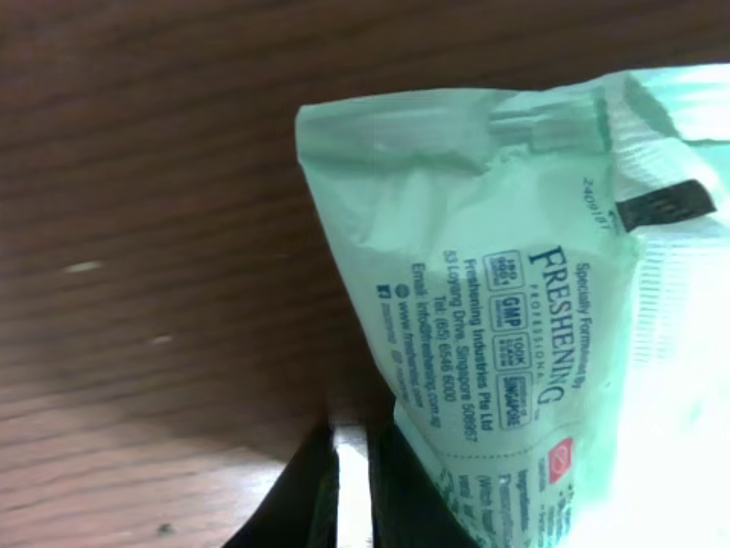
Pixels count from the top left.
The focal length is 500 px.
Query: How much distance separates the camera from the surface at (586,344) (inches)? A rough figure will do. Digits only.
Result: 3
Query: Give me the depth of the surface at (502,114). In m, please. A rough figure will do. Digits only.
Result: 0.08
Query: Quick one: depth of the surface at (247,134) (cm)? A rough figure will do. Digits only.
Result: 8
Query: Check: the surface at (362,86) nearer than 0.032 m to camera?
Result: No
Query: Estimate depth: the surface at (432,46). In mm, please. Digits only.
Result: 73
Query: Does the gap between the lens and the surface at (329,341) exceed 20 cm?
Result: No
